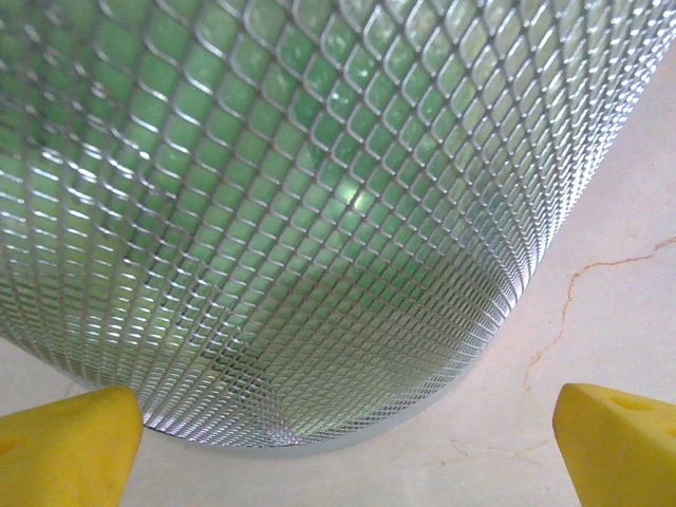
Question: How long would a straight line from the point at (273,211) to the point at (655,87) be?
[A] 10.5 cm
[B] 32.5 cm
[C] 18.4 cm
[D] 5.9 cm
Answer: [B] 32.5 cm

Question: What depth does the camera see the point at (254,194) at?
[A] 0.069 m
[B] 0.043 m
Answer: [A] 0.069 m

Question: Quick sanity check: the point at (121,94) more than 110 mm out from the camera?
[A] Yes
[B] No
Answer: [B] No

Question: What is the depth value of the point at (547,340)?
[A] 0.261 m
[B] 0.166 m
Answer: [B] 0.166 m

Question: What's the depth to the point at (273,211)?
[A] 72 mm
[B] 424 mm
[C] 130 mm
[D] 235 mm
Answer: [A] 72 mm

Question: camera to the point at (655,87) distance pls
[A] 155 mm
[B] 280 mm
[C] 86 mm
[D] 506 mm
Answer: [B] 280 mm

